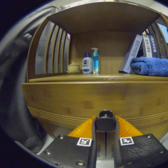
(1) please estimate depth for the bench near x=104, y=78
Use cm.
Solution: It's roughly 16.6 cm from the lens.
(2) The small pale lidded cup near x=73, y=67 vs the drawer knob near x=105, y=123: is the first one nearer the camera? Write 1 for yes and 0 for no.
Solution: 0
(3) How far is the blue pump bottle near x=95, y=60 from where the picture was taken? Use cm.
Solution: 45.0 cm.
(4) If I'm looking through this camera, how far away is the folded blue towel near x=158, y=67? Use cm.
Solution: Maybe 12.3 cm.
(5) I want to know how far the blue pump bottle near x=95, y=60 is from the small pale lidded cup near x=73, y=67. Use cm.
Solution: Somewhere around 13.8 cm.
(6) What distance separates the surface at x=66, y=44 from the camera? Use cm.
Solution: I'd estimate 52.5 cm.
